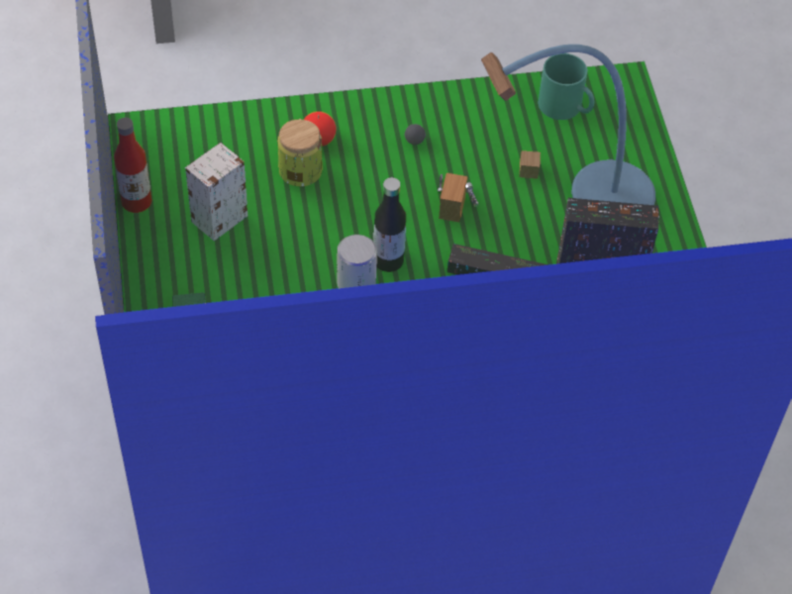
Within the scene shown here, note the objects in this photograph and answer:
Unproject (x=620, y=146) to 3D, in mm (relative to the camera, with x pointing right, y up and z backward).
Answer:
(432, 291, -3228)

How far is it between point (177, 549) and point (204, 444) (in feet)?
1.202

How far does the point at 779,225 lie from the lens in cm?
428.5

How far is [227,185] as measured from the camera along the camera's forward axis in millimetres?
3181

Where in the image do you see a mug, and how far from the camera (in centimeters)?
(563, 87), 340.2 centimeters

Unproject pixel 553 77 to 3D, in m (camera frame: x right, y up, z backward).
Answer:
(0.330, 0.459, -3.502)

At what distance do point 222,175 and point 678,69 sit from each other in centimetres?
185.6

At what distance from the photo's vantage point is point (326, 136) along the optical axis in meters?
3.377

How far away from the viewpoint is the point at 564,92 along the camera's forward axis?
341.4cm

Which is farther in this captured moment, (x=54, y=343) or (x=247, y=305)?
(x=54, y=343)

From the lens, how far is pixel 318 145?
3.292 m

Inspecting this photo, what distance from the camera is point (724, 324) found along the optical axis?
106.68 inches

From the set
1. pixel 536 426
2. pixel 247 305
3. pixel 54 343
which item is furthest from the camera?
pixel 54 343

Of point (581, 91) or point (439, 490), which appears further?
point (581, 91)

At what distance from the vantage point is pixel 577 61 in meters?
3.451

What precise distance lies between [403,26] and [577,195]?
146.7cm

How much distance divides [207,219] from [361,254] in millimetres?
326

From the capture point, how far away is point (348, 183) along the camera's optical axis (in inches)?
132.48
